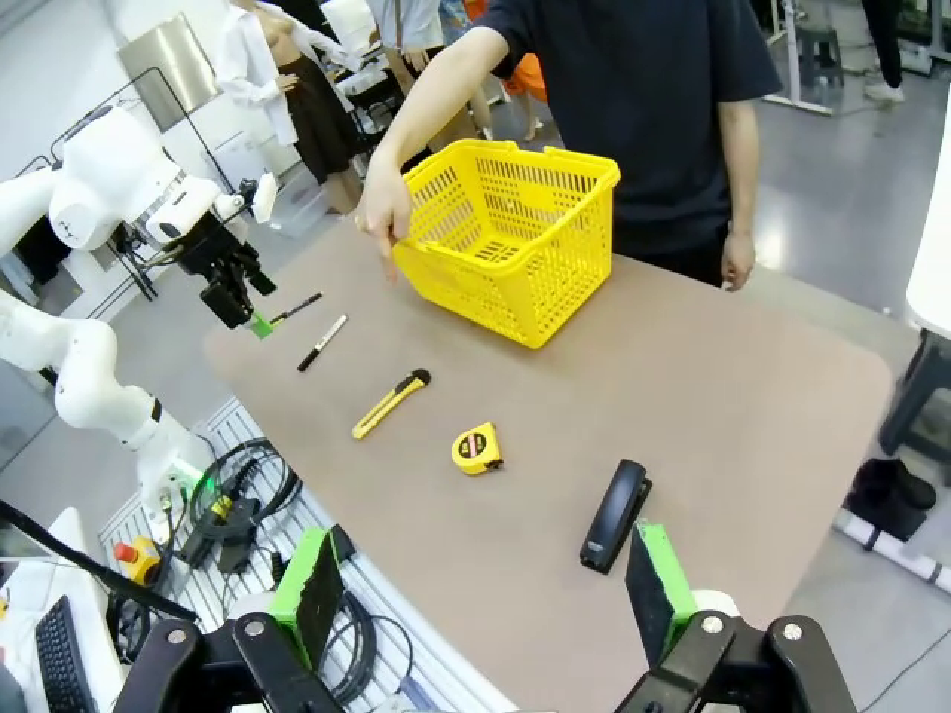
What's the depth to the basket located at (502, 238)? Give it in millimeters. Around 965 millimeters.
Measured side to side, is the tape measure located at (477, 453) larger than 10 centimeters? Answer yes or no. No
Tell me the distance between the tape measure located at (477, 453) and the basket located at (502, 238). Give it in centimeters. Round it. Roughly 46 centimeters in a straight line.
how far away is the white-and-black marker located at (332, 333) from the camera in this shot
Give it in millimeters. I'd say 957 millimeters.
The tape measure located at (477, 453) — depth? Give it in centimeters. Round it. Estimated at 66 centimeters.
